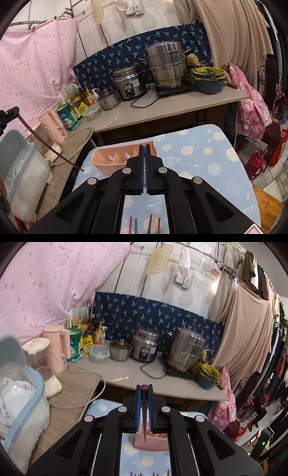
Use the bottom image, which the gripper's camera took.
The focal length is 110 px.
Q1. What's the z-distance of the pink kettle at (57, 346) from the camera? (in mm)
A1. 429 mm

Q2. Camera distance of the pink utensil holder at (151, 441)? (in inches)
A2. 11.7 in

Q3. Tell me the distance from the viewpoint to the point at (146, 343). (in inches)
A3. 33.4 in

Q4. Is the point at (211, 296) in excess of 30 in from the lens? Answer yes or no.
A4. yes

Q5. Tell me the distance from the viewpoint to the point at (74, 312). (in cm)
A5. 75.6 cm

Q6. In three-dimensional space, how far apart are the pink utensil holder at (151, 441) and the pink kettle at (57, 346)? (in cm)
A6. 58.8 cm

